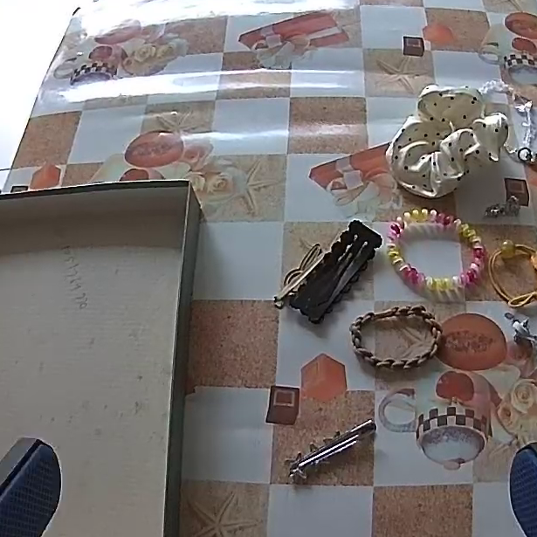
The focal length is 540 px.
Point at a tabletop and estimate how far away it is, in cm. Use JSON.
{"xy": [364, 531], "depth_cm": 31.2}
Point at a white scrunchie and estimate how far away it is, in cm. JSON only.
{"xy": [447, 148], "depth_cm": 38.1}
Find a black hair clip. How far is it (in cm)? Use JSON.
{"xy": [335, 271], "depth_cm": 37.9}
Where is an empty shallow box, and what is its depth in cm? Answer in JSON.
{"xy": [175, 321], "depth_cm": 34.2}
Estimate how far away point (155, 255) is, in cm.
39.8
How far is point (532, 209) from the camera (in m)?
0.391
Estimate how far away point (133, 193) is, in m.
0.399
